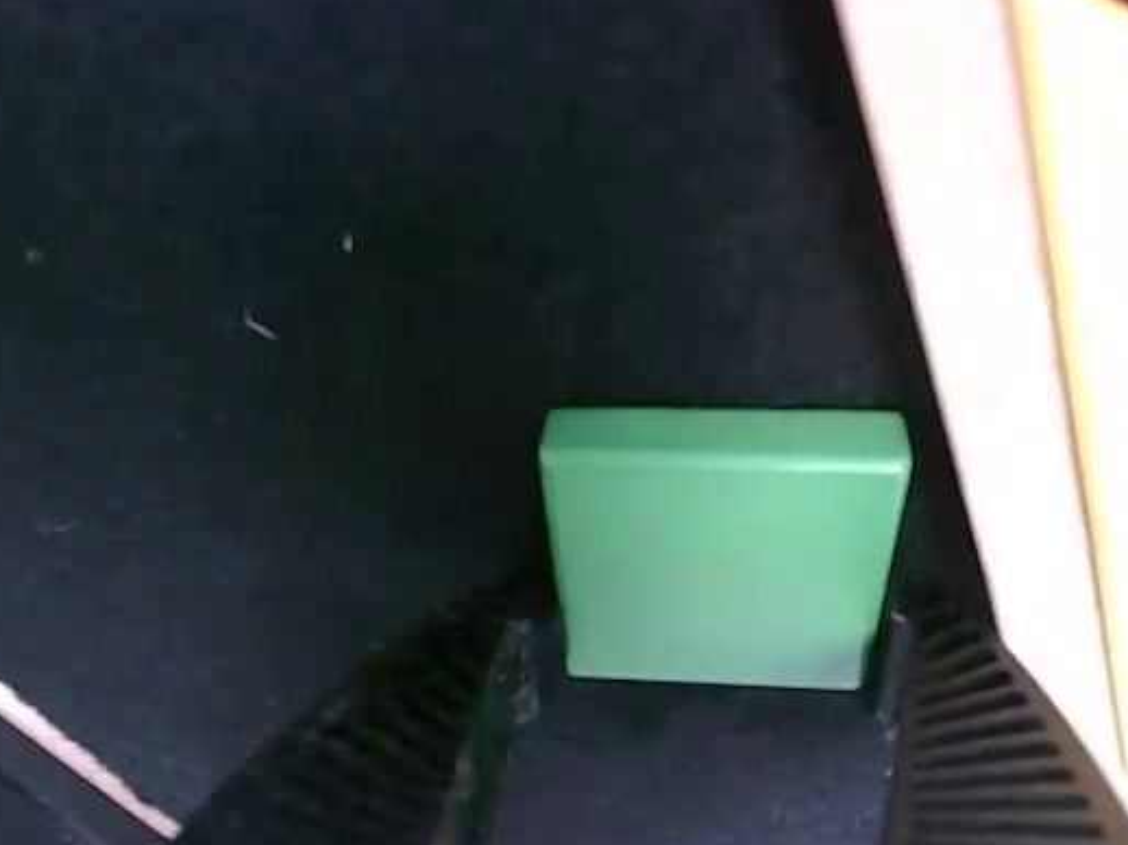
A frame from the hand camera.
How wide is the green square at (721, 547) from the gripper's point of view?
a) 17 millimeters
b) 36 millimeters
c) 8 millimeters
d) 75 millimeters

b)

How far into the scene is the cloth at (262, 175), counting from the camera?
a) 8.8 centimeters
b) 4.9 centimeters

a)

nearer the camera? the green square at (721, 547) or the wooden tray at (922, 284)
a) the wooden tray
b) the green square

a)

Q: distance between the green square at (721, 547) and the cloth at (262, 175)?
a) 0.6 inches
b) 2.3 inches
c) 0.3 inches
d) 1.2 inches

b)

